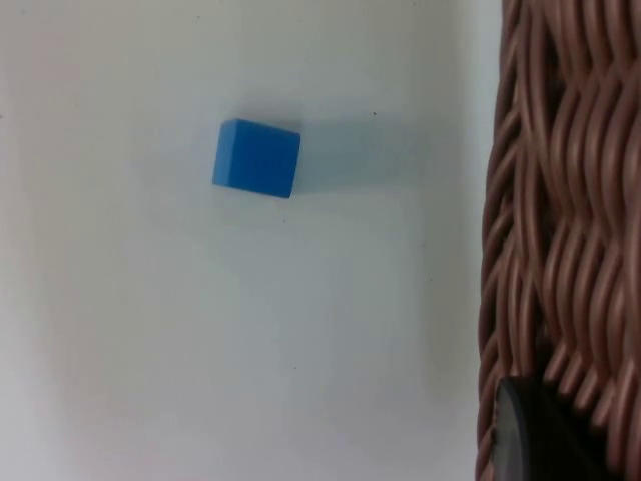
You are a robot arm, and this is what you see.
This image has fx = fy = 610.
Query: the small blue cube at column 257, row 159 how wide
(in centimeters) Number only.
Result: 3.5
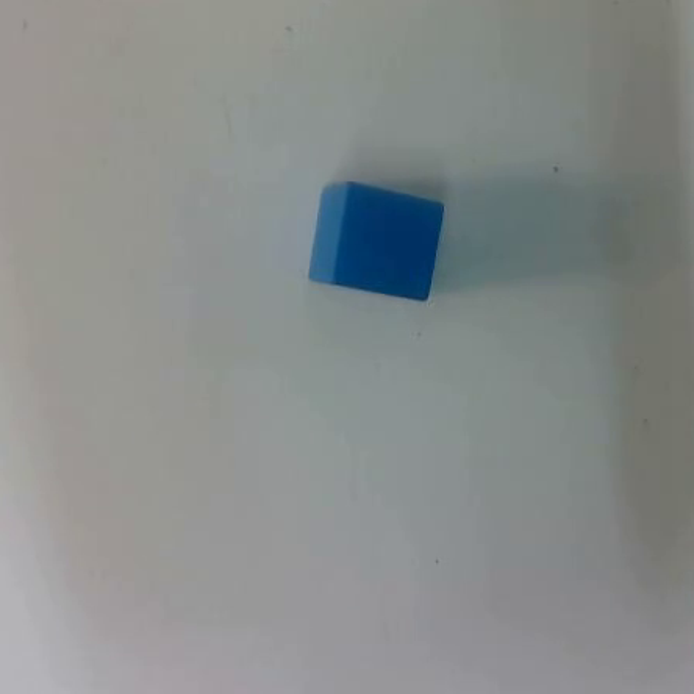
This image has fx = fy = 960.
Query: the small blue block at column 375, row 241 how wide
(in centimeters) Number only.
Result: 3.7
